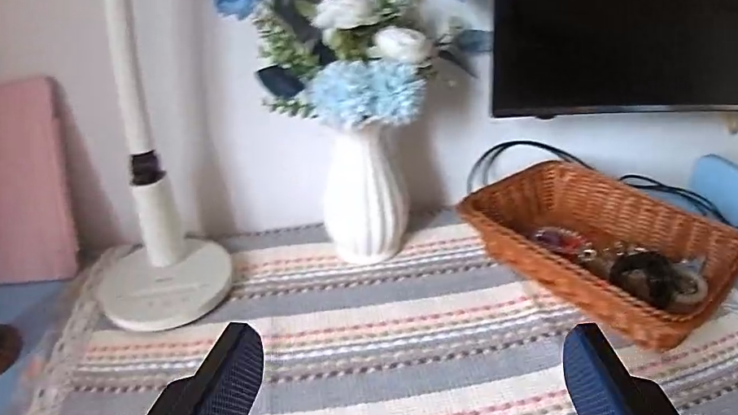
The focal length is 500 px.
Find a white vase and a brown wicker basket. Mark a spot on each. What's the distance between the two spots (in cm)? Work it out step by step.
White vase: pixel (366, 206), depth ≈ 51.3 cm
Brown wicker basket: pixel (547, 194), depth ≈ 62.0 cm
Offset across the image ≈ 21.7 cm
Depth offset = 62.0 − 51.3 = 10.7 cm
Straight-line distance = √(offset across the image² + depth offset²) = √(21.7² + 10.7²) = 24.2 cm
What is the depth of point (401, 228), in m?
0.547
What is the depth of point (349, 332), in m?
0.454
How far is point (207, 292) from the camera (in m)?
0.479
